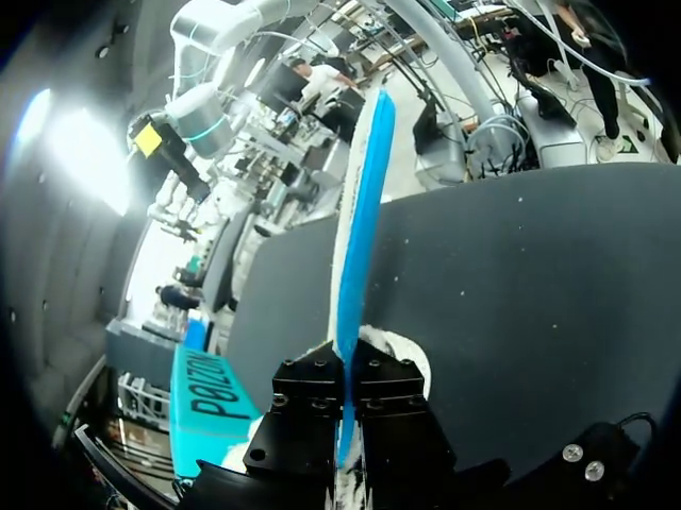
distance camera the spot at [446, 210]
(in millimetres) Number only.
211
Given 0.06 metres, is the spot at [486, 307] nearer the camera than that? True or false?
false
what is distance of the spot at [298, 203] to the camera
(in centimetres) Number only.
250.8
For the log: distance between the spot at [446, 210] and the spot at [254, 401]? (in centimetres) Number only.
43.8
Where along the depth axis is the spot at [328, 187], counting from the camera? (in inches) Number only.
78.8
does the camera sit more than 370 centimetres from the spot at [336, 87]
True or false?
false
